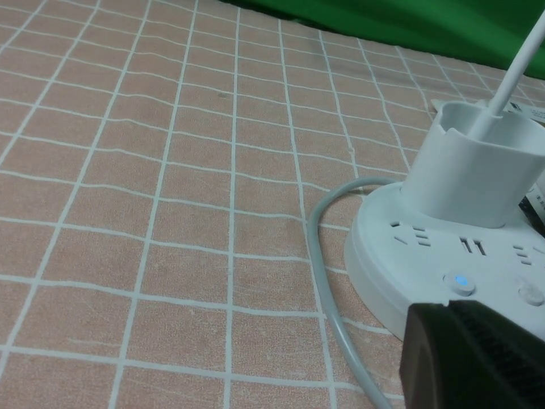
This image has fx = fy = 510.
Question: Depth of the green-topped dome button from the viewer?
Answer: I can't spot any green-topped dome button.

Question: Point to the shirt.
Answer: I don't see any shirt in this image.

Question: Locate a blue button and estimate the distance from the camera (centimetres).
Answer: [460, 281], 27.5 cm

Question: Give me the depth of pixel [183, 308].
Answer: It's roughly 26.1 cm from the lens.

